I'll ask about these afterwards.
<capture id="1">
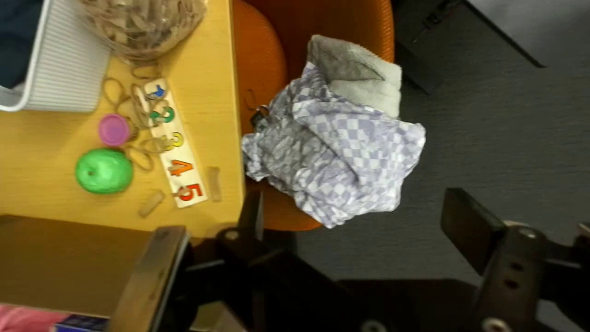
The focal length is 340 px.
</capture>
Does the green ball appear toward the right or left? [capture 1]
Left

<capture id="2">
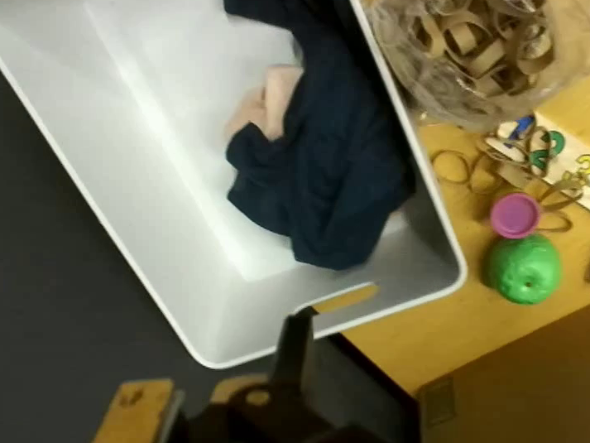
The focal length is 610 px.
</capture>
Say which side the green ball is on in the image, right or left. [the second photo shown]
Right

